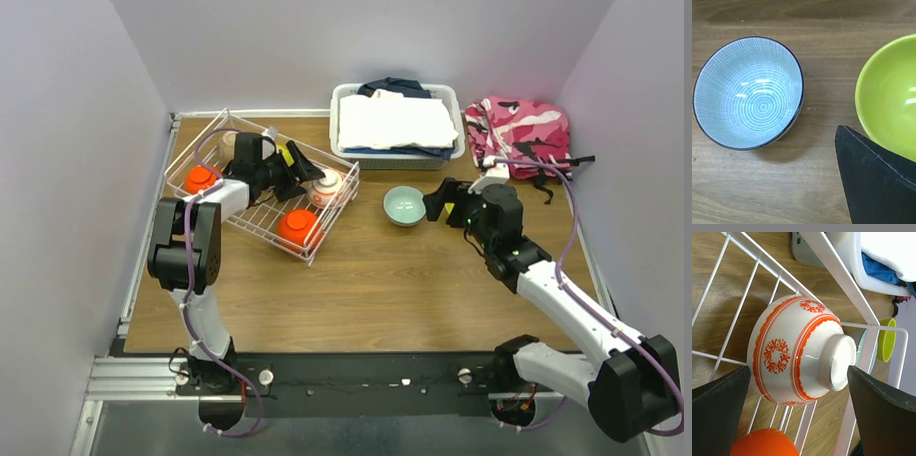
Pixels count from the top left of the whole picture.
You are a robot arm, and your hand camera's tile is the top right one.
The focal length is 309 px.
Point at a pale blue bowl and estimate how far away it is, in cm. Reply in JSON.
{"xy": [748, 92], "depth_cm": 32.8}
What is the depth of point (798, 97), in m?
0.276
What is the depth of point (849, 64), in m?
0.327
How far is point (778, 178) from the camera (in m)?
0.313
